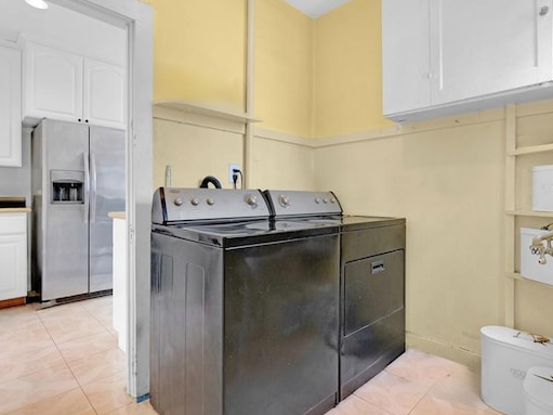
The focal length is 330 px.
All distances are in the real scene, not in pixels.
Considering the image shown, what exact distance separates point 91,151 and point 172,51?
6.68 ft

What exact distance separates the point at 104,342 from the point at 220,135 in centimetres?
176

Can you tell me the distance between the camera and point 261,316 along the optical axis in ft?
4.36

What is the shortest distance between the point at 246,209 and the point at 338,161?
1143mm

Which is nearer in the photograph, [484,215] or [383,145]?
[484,215]

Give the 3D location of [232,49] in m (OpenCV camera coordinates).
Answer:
(-0.30, -1.08, 2.25)

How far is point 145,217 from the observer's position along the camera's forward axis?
1765mm

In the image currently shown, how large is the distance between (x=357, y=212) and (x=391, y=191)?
1.04 feet

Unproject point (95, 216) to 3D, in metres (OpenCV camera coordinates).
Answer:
(-1.90, 0.09, 3.46)

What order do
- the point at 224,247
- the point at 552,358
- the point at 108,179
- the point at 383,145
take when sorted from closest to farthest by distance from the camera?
the point at 224,247, the point at 552,358, the point at 383,145, the point at 108,179

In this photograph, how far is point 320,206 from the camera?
241cm

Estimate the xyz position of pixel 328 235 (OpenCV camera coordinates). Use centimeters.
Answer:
(26, 14, 163)

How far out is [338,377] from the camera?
171cm

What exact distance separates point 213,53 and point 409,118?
136 cm

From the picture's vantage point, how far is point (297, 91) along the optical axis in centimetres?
280

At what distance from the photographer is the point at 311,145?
2890 mm

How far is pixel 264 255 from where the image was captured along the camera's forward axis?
1.34 meters

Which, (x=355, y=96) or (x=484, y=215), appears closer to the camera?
(x=484, y=215)

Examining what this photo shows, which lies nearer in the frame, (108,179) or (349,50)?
(349,50)

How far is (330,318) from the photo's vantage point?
1650mm

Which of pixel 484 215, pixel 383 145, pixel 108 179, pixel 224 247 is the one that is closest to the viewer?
pixel 224 247

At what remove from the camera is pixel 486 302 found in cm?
200

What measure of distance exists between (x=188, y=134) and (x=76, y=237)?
2.17 m
